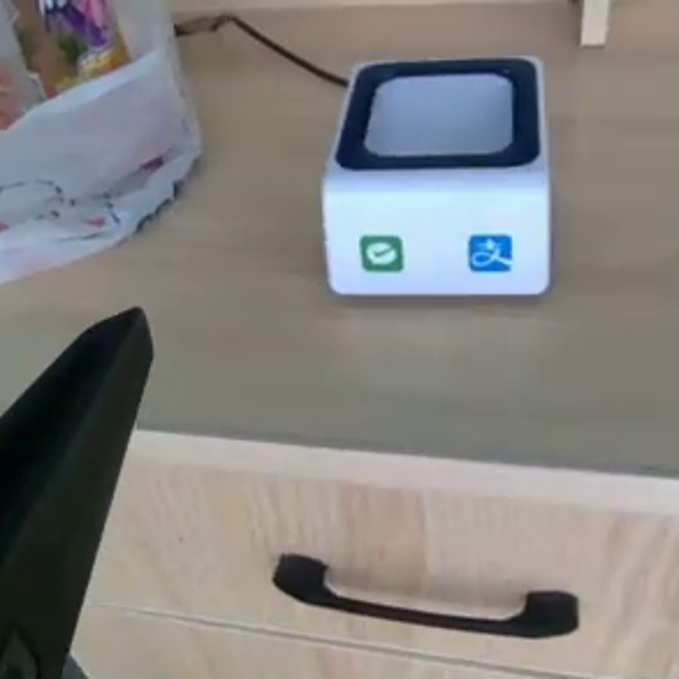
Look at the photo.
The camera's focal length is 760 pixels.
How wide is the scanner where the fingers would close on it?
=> Width-wise, the scanner comes in at 96 millimeters.
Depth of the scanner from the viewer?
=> The estimated depth of the scanner from the camera is 329 millimeters.
